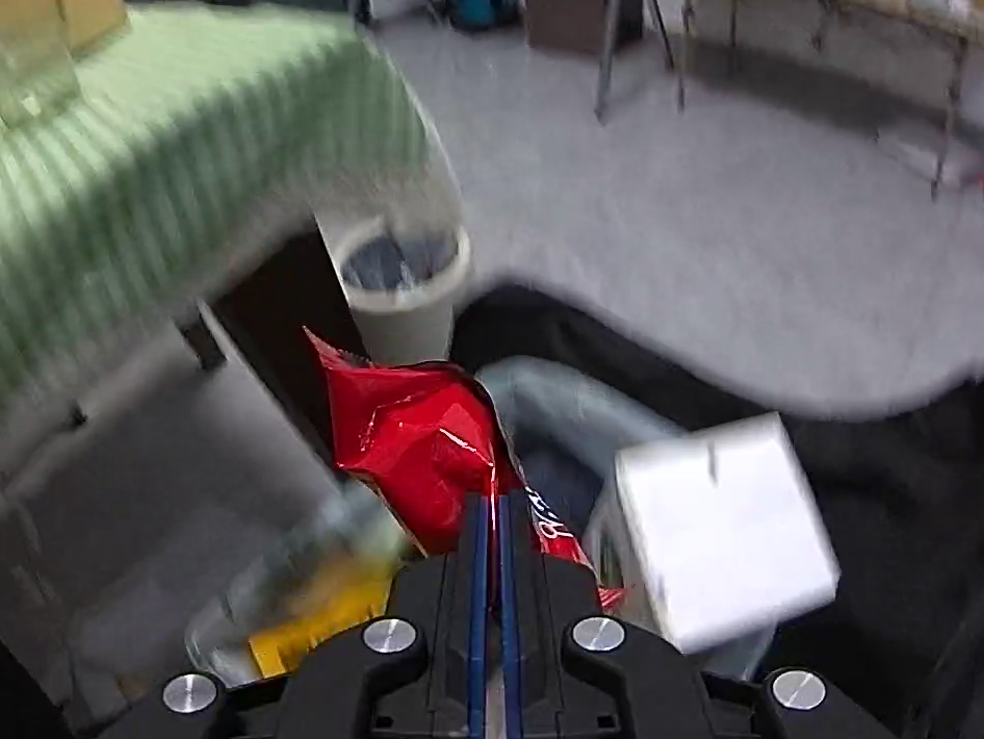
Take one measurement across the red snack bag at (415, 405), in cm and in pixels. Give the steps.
Physical size ≈ 3.6 cm
Opposite edges: (350, 473), (454, 366)
Size in the image = √((454 - 350)² + (473 - 366)²) = 149 px
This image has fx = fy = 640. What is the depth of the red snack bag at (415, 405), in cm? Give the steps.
Depth = focal length · physical size / size in the image = 640 · 3.6 / 149 = 15.5 cm
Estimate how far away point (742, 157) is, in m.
1.570
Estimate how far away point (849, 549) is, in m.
0.329
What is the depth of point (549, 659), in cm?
7.8
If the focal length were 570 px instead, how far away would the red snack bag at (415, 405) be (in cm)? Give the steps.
Depth = focal length · physical size / size in the image = 570 · 3.6 / 149 = 13.8 cm
